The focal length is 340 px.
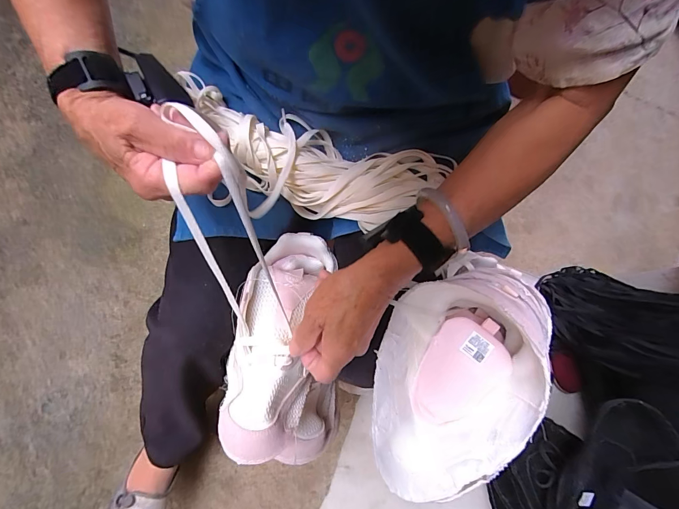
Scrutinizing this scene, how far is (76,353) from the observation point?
2.324 feet

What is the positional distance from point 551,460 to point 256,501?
1.738 ft

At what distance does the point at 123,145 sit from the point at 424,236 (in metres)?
0.23

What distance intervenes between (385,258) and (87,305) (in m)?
0.75

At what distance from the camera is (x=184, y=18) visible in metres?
0.92

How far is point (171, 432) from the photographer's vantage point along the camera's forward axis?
0.52 meters

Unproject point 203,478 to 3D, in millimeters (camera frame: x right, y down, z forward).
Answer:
(-269, 443, 668)

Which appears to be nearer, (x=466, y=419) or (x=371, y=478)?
(x=466, y=419)

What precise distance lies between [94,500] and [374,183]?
81.4 cm

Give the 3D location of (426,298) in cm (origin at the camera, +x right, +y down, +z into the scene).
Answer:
(9.4, 4.8, 36.5)

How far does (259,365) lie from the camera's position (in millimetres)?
319

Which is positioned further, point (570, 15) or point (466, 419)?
point (466, 419)

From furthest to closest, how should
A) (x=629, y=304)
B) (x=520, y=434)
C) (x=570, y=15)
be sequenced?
(x=629, y=304) → (x=520, y=434) → (x=570, y=15)

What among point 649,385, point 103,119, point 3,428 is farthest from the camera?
point 3,428

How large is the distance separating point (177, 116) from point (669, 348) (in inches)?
27.83

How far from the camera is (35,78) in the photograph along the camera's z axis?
34.28 inches

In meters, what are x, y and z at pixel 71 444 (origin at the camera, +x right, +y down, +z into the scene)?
(-0.535, 0.379, 0.676)

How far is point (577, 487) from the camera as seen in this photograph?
42.2 centimetres

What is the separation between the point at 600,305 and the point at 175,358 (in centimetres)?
72.7

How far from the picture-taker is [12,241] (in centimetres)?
76.4

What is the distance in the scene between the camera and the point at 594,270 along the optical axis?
743 millimetres

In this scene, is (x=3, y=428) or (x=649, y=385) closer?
(x=649, y=385)

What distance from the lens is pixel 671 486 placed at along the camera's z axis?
444 millimetres
